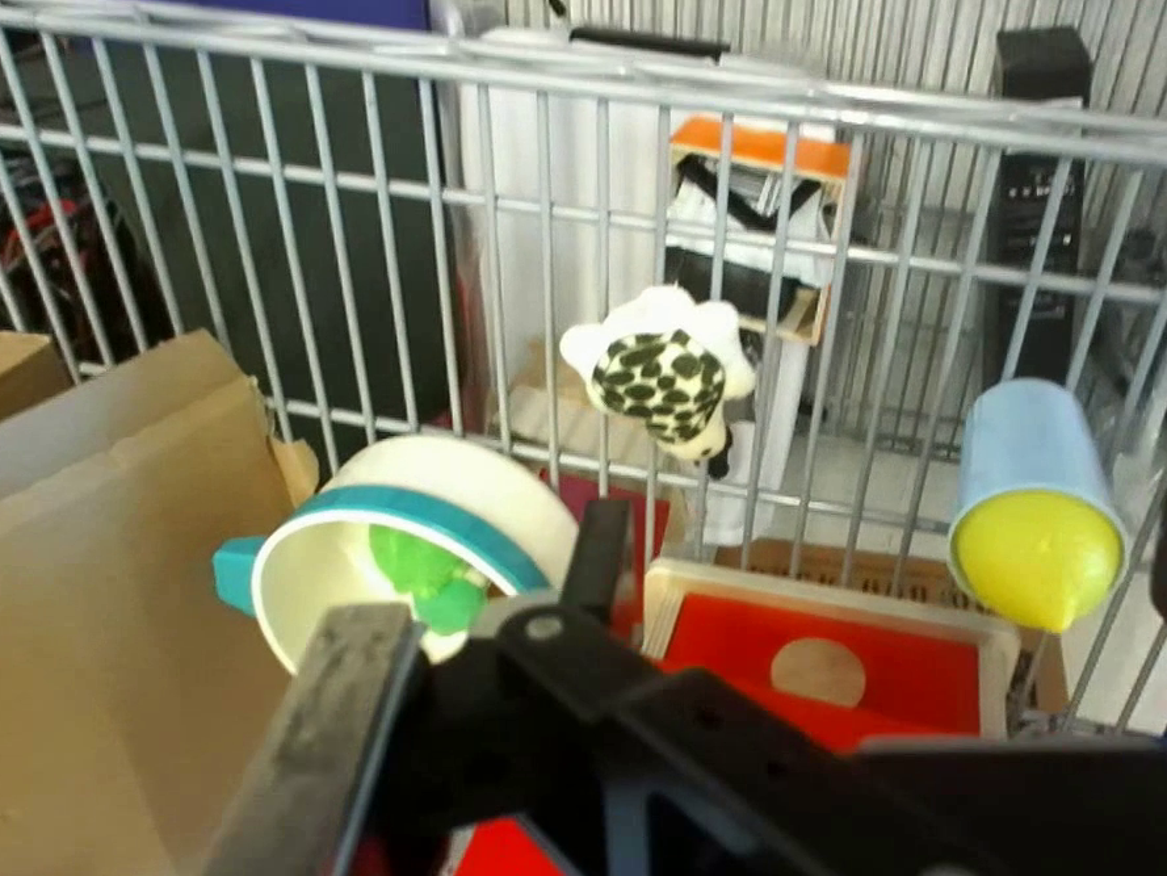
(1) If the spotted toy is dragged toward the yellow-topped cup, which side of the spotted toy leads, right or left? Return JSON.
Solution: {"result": "right"}
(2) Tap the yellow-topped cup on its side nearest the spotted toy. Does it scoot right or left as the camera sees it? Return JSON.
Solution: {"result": "right"}
